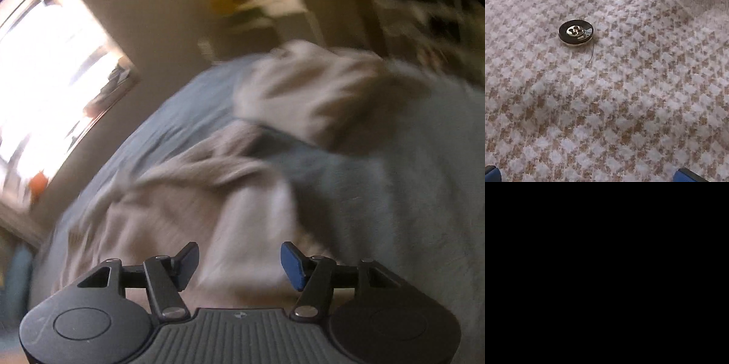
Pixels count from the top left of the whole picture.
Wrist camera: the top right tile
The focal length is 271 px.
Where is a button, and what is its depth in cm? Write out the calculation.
Position in the image: (575, 33)
Edges: (558, 32), (593, 32)
Size in pixels = 593 − 558 = 35 px
Real size ≈ 2.9 cm
Depth = focal length × real size / size in pixels = 271 × 2.9 / 35 = 22.5 cm
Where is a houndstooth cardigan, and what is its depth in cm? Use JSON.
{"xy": [571, 85], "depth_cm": 19.5}
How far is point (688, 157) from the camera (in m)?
0.168
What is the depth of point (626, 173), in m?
0.165
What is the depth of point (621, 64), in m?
0.205
